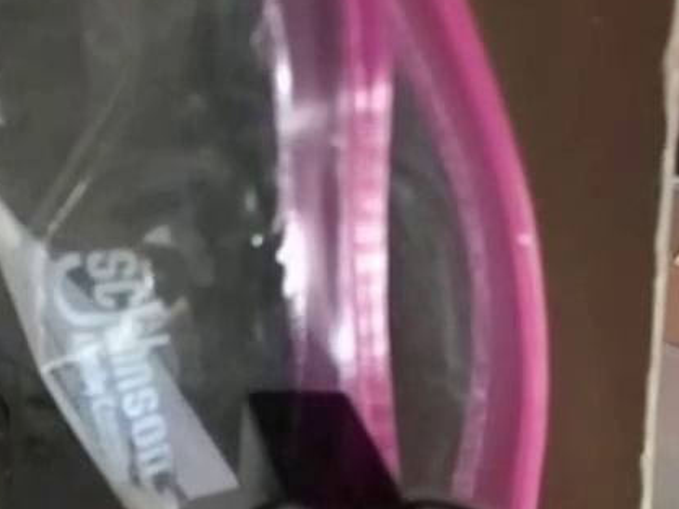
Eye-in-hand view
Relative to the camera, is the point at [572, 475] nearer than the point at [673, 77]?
no
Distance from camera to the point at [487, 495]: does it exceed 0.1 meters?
yes
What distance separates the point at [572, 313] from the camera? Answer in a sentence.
That's 0.191 meters.
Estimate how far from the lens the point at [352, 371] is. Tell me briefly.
Depth: 0.165 meters.
